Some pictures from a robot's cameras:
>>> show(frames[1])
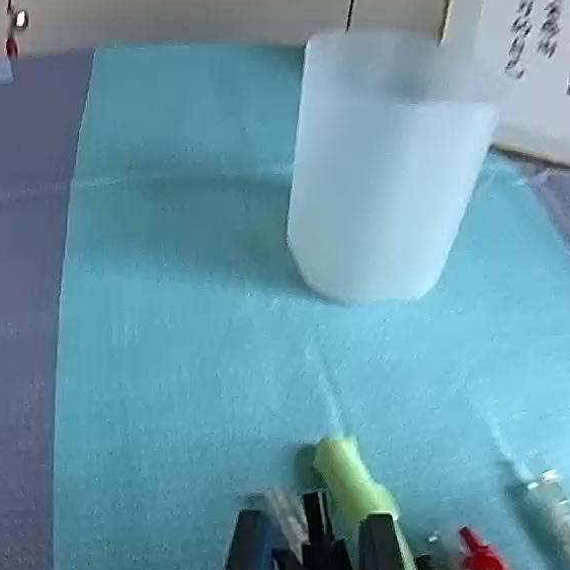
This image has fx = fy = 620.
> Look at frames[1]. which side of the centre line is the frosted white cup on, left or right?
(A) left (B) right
(B) right
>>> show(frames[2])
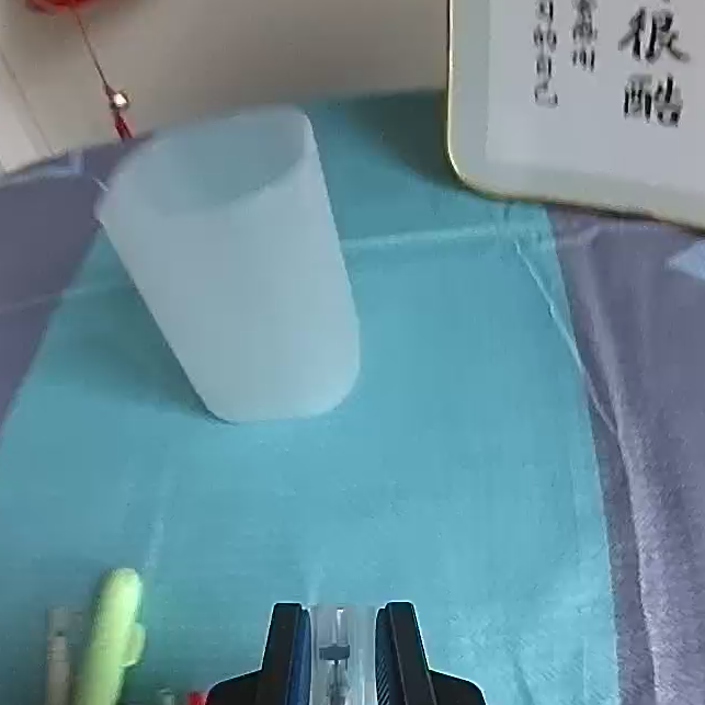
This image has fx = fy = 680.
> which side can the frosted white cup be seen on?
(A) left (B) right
(A) left
